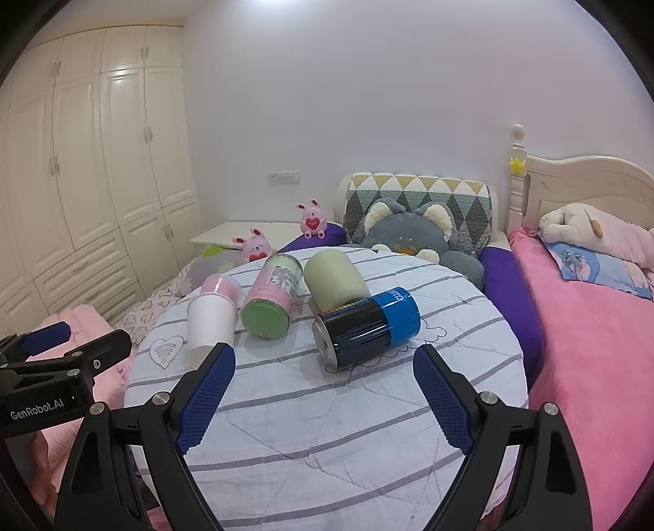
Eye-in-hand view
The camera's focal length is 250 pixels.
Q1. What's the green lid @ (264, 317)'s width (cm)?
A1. 6.3 centimeters.

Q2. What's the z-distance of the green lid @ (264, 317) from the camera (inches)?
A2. 11.9 inches.

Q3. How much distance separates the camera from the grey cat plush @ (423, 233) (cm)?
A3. 86.3 centimeters.

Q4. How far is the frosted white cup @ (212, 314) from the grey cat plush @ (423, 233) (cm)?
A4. 79.7 centimeters.

